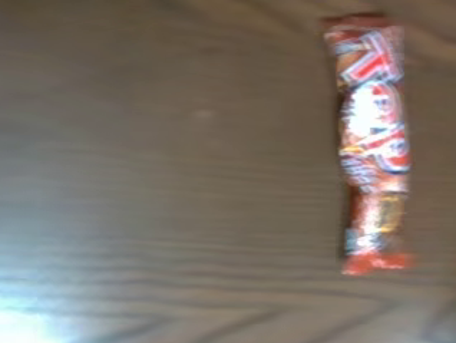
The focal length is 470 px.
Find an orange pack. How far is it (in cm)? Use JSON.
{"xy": [362, 36], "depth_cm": 29.4}
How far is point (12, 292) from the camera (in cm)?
25.1
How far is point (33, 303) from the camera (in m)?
0.258
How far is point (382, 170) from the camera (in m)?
0.310
